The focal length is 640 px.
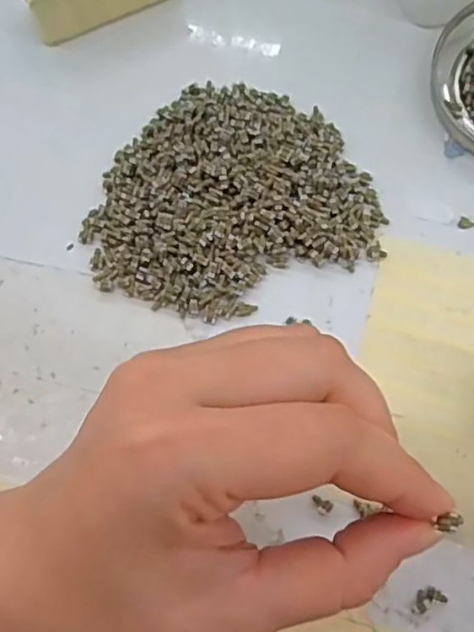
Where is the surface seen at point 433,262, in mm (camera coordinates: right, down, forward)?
(79, -21, 256)

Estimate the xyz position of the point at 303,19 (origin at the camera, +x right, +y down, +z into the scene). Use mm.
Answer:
(30, -131, 297)

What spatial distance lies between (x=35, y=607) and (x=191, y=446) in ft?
0.20

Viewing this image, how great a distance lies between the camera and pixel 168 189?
263mm

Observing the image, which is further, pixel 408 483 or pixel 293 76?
pixel 293 76

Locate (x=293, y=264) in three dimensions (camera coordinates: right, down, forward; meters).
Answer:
(0.023, -0.020, 0.258)

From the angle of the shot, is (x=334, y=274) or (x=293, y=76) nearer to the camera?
(x=334, y=274)

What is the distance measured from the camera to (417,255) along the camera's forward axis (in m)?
0.26

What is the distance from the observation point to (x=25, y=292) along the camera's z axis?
0.26m

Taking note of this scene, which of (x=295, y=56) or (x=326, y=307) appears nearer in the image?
(x=326, y=307)

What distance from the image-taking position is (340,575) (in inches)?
5.94

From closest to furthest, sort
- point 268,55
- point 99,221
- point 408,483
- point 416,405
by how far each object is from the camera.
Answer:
point 408,483 < point 416,405 < point 99,221 < point 268,55

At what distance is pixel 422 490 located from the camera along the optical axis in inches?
5.95

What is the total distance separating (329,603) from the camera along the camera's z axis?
5.90 inches

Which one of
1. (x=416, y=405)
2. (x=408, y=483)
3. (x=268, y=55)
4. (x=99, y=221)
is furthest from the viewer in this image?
(x=268, y=55)

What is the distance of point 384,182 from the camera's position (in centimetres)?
26.7

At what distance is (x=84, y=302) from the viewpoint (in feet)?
0.85

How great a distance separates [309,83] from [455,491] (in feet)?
0.59

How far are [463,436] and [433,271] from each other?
0.07 metres

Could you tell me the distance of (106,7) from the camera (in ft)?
0.94

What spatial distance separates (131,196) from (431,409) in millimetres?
145

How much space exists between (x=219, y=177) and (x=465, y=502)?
158 millimetres

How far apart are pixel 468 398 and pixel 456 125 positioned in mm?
116
